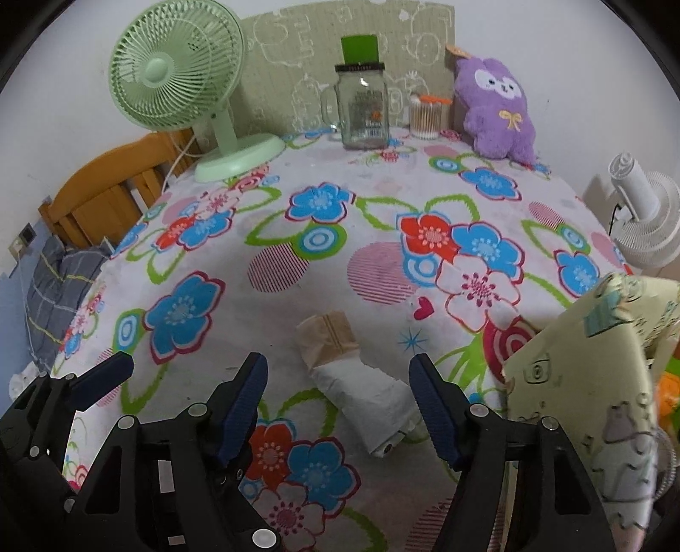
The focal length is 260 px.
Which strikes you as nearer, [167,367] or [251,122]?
[167,367]

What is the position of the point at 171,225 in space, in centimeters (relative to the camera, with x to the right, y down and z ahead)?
(-22.6, -8.9, 29.5)

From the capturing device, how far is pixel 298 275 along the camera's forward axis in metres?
0.204

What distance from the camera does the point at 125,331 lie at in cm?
18.8

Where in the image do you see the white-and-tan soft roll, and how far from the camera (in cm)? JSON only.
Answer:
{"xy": [361, 391], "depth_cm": 11.9}

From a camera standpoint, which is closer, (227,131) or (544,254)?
(544,254)

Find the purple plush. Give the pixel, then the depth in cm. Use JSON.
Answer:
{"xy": [497, 115], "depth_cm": 27.8}

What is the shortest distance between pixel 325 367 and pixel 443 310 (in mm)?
91

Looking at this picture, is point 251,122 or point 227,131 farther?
point 251,122

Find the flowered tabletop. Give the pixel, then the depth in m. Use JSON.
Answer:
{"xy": [298, 255], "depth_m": 0.220}

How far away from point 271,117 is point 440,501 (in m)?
0.607

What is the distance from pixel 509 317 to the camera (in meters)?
0.157

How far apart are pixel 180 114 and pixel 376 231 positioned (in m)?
0.311

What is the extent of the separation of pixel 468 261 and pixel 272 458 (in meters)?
0.198

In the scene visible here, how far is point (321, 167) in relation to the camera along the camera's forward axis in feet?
1.087

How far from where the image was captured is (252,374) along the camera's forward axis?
9.9 centimetres

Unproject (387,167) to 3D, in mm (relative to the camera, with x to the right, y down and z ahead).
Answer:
(65, -163, 313)

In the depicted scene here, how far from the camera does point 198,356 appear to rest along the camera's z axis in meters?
0.167

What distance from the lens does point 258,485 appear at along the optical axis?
11.1 centimetres

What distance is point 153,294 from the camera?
0.215m

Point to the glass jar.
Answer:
[361,115]
